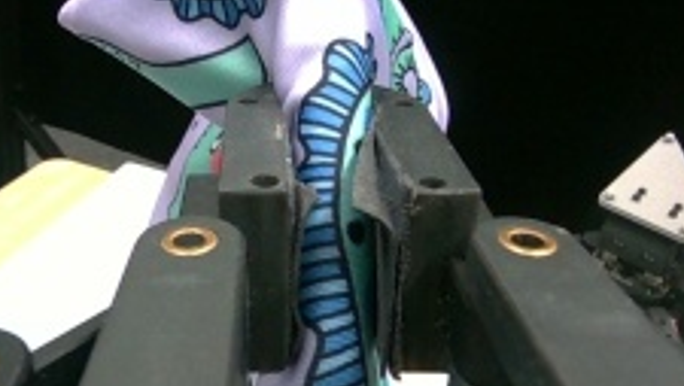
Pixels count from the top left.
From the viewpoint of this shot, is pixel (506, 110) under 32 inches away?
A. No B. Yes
A

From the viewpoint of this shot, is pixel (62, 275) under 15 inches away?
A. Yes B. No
B

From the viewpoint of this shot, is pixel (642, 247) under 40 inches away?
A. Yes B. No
A

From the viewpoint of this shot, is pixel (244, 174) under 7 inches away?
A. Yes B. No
A

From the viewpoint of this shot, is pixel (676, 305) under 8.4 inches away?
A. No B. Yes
A

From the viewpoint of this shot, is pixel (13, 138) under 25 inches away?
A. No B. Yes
A

